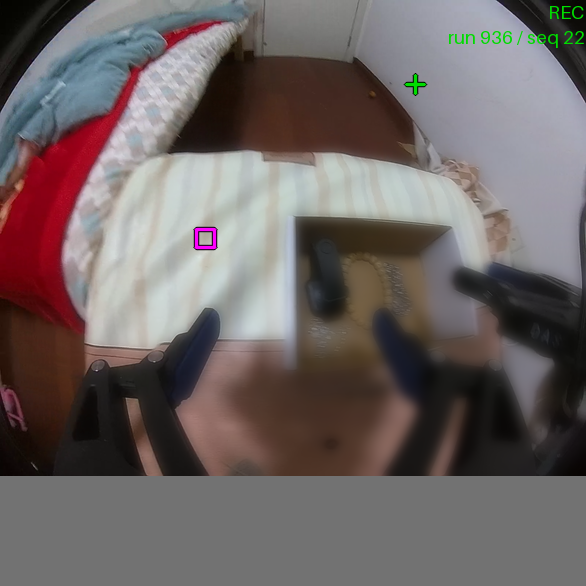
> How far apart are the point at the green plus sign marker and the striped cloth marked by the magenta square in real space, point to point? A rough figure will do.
1460 millimetres
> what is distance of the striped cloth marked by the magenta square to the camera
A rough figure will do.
237 millimetres
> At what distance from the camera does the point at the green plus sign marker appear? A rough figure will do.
935 millimetres
